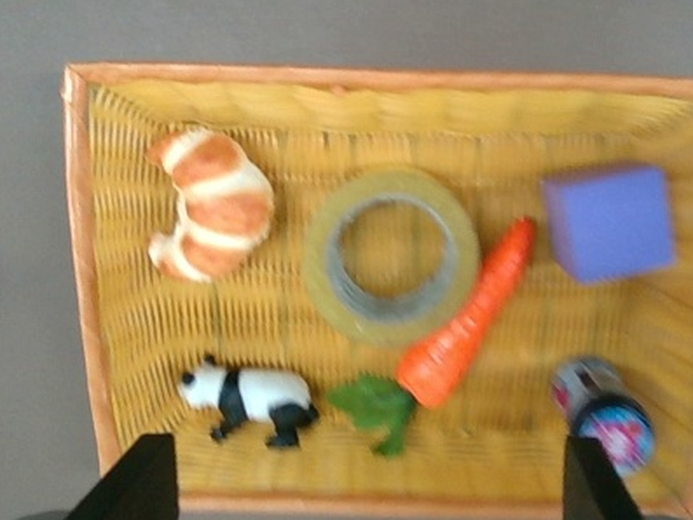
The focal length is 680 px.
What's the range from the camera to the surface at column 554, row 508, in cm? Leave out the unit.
43.9

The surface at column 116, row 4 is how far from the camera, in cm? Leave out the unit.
45.6

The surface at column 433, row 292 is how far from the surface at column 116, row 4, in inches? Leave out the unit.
11.2

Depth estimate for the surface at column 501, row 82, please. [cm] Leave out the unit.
38.1

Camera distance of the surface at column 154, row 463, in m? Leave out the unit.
0.146

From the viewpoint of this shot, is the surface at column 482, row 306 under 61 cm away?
yes

